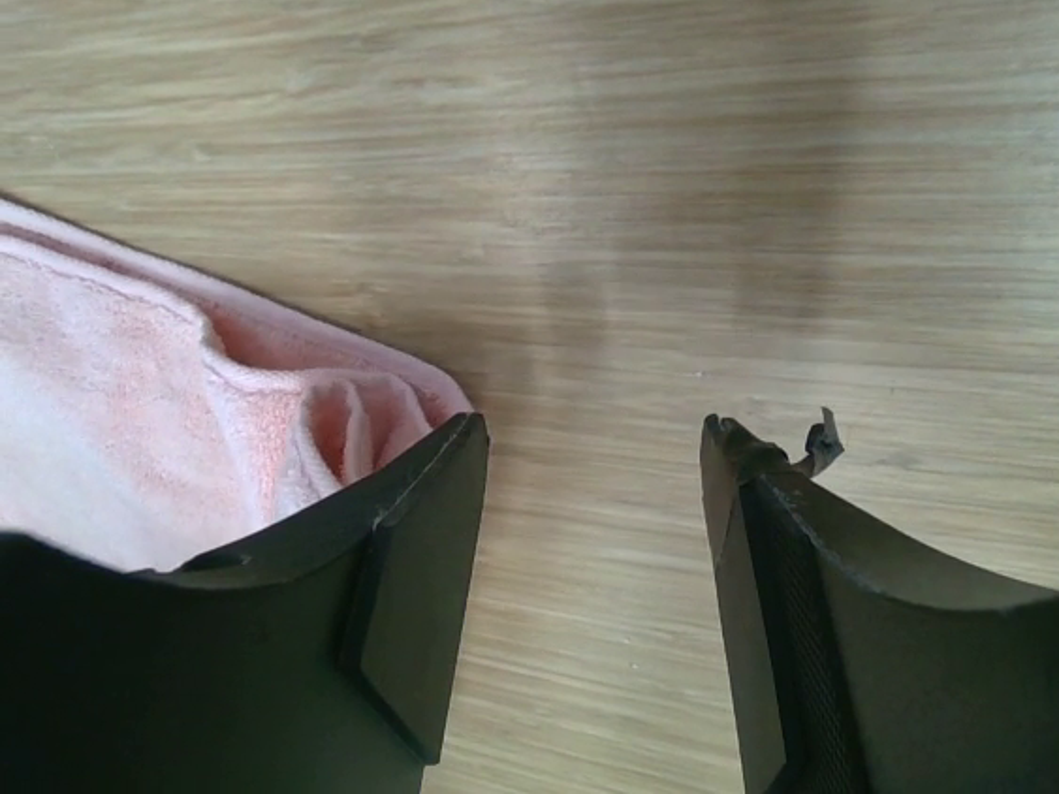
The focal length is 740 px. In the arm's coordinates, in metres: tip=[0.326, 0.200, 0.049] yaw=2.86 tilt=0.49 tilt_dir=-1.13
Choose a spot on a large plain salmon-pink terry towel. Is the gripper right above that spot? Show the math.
Large plain salmon-pink terry towel: at (181, 409)
Where the gripper would land: (644, 346)
Offset right in the picture ~ -0.155 m
Offset up in the picture ~ -0.049 m
Picture right, in the arm's axes = (cos(yaw), sin(yaw)) = (cos(2.86), sin(2.86)) = (-0.961, 0.278)
Picture up, in the arm's axes = (-sin(yaw), cos(yaw)) = (-0.278, -0.961)
Move = offset right * picture right + offset up * picture up = -0.155 * (-0.961, 0.278) + (-0.049) * (-0.278, -0.961) = (0.163, 0.004) m
New position = tip + move = (0.326, 0.200) + (0.163, 0.004) = (0.489, 0.204) m
Length of the move = sqrt(0.163**2 + 0.004**2) = 0.163 m
Lined up (within 0.02 m)? 0.163 >= 0.02, so no
